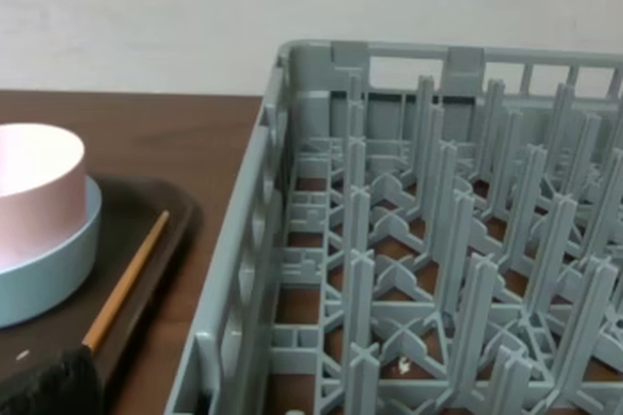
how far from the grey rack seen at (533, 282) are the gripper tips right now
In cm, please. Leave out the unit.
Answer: 24.5
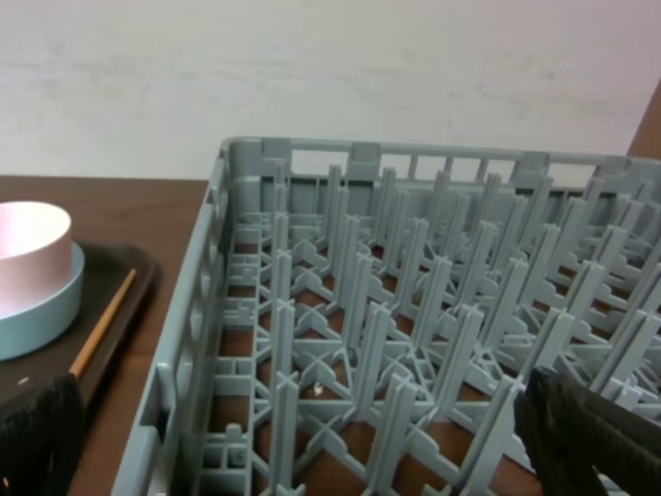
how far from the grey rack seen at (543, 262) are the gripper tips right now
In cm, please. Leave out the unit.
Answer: 33.0
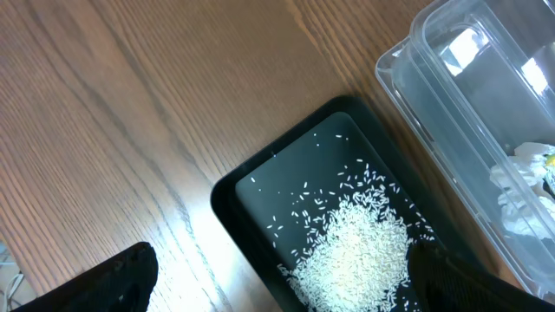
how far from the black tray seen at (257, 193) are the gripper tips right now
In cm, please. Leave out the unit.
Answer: 23.1
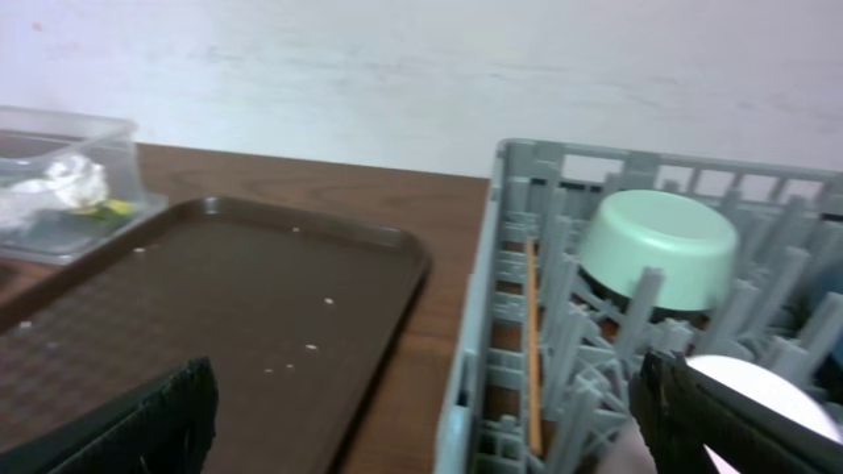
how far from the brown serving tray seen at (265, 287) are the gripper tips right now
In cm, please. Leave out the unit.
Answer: 32.0
